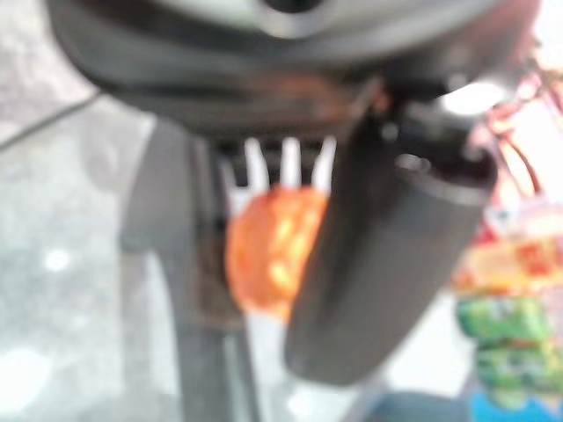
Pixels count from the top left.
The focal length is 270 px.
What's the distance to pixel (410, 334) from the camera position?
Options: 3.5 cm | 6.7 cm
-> 6.7 cm
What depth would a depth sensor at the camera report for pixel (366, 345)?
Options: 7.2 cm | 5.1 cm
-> 7.2 cm
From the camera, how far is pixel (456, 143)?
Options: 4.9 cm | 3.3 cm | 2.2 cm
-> 4.9 cm
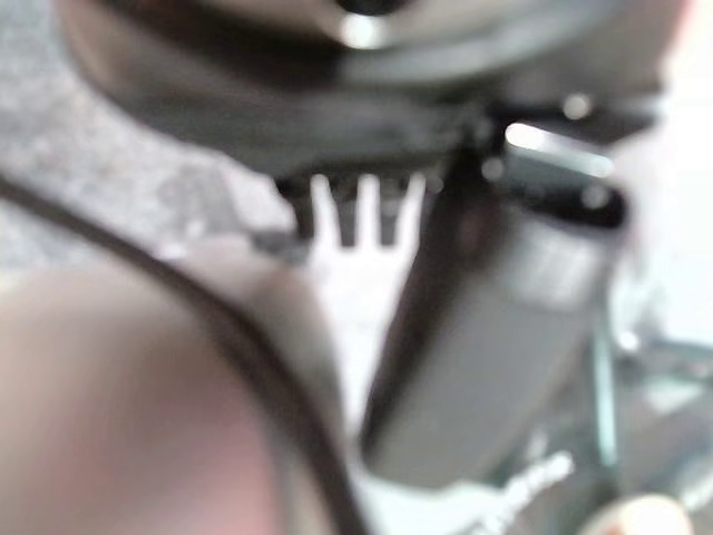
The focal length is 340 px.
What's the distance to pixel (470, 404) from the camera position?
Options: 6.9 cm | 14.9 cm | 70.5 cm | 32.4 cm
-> 6.9 cm
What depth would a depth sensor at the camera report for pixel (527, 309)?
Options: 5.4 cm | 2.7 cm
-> 5.4 cm
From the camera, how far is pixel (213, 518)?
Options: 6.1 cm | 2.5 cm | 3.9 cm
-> 6.1 cm
